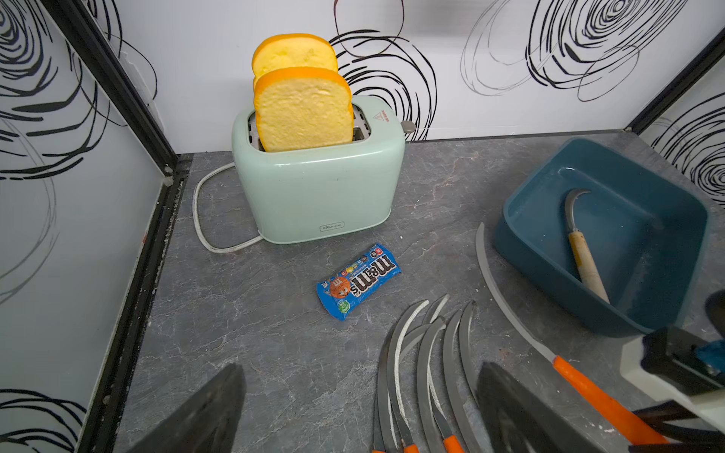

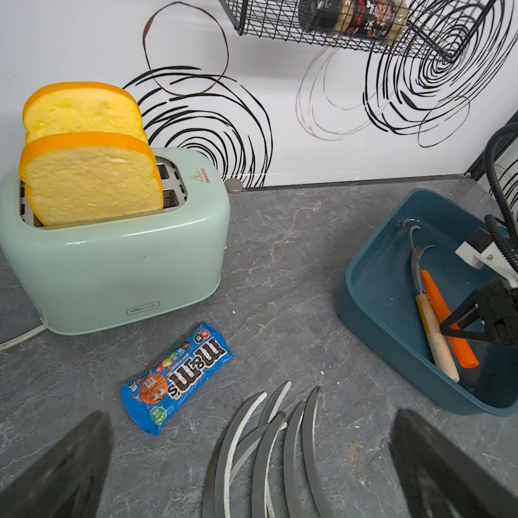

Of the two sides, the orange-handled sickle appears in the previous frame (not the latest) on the right.
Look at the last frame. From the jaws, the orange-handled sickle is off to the right as seen in the photo.
